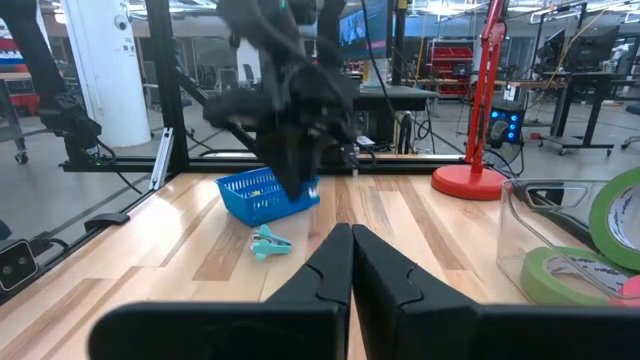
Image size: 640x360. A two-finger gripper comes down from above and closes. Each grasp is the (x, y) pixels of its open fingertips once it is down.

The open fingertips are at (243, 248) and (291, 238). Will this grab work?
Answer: Yes

